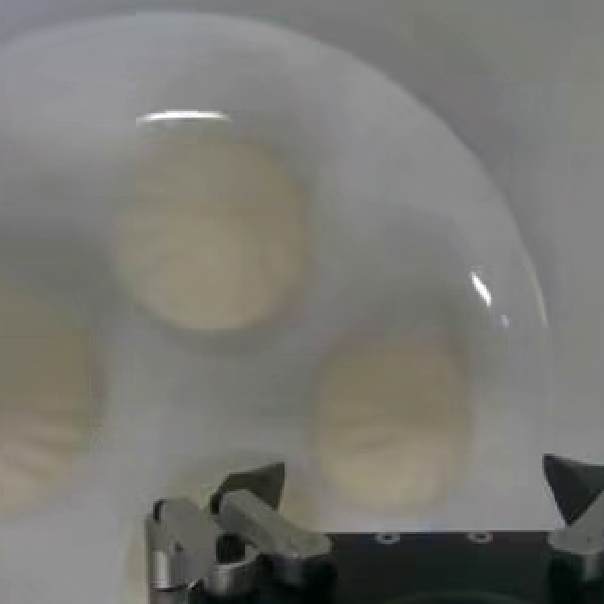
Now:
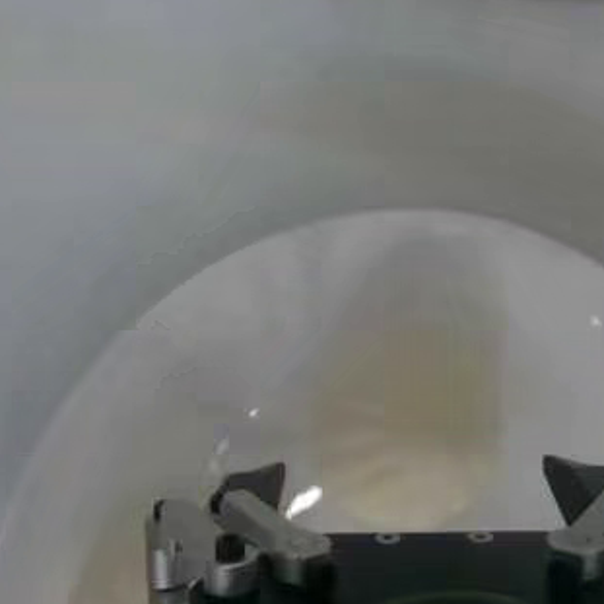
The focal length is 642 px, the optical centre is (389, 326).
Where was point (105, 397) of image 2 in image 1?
out of view
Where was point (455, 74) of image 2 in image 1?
out of view
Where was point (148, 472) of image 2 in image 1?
out of view
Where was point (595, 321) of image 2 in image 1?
[404, 146]
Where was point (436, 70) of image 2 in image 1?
out of view
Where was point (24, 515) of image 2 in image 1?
out of view
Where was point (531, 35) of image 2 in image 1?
out of view
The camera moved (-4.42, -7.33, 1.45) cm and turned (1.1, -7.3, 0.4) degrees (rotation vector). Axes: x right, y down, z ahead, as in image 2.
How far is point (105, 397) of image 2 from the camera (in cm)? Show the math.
In image 1: out of view, so can't triangulate
Depth ~ 21.7 cm
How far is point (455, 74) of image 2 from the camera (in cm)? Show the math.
In image 1: out of view, so can't triangulate
Depth ~ 27.9 cm
